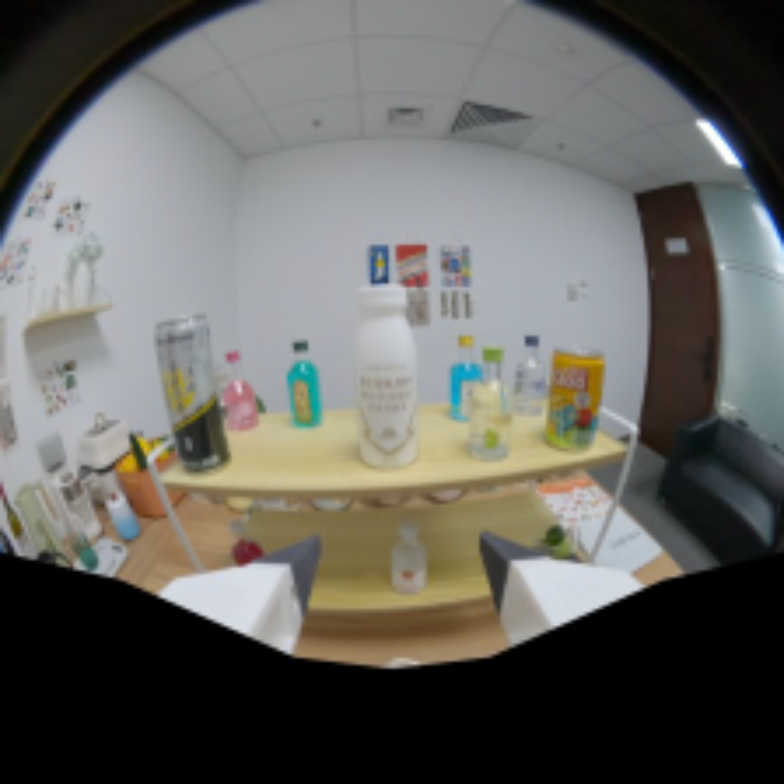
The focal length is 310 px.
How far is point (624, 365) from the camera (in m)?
2.191
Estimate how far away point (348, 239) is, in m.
1.862
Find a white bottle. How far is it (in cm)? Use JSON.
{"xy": [386, 400], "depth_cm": 23.7}
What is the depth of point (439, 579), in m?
0.315
